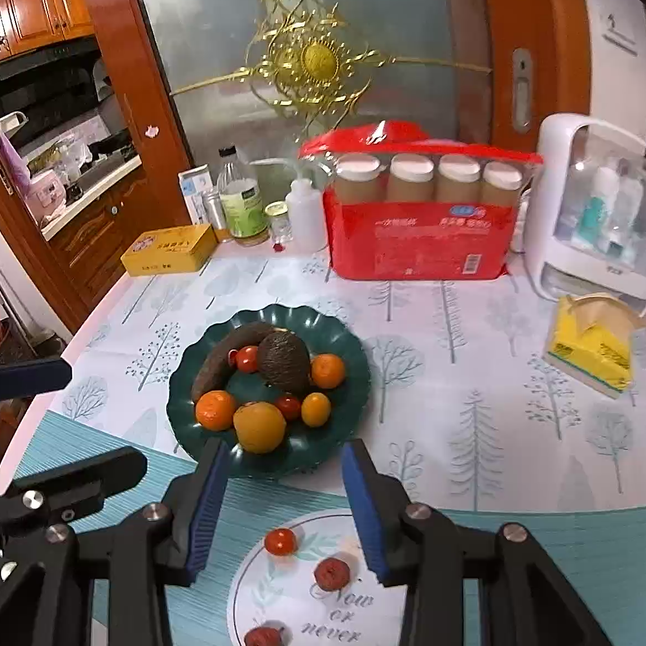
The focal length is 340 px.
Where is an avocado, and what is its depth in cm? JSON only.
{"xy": [286, 359], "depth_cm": 35.9}
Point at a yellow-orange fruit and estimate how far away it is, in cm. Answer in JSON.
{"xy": [259, 427], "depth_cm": 32.3}
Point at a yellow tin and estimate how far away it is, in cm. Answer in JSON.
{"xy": [168, 250], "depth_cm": 58.3}
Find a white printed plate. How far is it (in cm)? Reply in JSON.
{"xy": [266, 592], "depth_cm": 25.9}
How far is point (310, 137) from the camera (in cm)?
54.0
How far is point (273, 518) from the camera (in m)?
0.31
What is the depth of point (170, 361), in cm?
46.6
